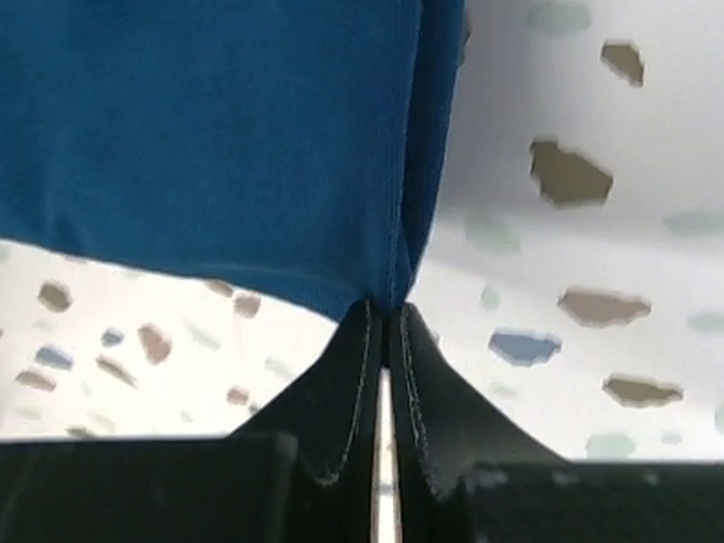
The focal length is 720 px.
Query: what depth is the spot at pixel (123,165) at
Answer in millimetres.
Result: Approx. 173mm
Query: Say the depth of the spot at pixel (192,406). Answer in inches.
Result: Approx. 10.8in
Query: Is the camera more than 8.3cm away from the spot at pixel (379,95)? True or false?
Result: True
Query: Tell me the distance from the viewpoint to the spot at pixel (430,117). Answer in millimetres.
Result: Approx. 134mm
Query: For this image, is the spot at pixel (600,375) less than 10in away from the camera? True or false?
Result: True
